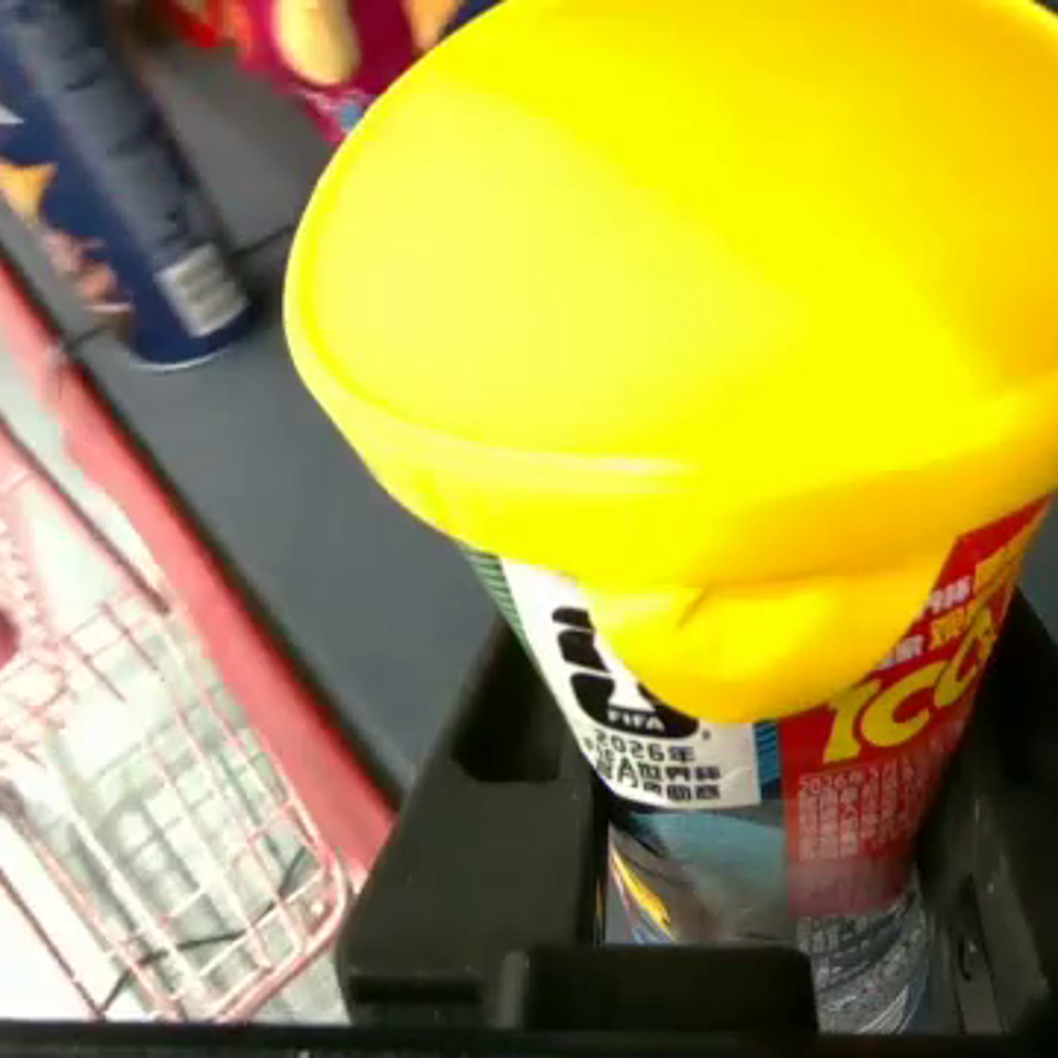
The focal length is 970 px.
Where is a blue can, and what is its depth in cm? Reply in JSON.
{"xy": [33, 83], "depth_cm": 32.0}
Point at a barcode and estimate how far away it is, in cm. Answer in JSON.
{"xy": [204, 292], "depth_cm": 40.7}
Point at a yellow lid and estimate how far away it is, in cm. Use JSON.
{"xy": [745, 260], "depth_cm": 5.9}
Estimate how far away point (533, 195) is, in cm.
6.6
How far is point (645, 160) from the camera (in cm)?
6.6
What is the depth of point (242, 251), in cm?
47.5
